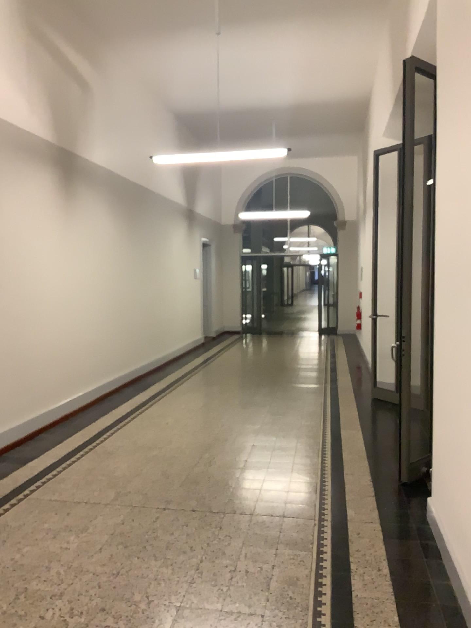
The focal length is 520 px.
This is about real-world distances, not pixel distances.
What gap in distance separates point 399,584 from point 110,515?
1797mm

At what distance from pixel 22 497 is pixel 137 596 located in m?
1.49

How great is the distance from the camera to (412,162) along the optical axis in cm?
375

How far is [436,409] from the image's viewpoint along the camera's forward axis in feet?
10.1

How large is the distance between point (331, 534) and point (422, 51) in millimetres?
3397

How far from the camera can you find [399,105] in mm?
3871

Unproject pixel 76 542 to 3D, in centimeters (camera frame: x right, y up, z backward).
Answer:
(-92, -137, -304)

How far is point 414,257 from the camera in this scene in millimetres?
3758

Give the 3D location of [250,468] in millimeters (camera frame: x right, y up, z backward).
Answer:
(126, -1292, -4191)

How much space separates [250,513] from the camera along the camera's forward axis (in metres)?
3.41

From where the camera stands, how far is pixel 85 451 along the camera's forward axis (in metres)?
4.58

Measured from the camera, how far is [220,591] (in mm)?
2582

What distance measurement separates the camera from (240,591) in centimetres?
258

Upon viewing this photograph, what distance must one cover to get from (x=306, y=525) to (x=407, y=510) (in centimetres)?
71

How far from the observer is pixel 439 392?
121 inches

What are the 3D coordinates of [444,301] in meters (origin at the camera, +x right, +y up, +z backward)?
(1.22, 0.03, -3.04)
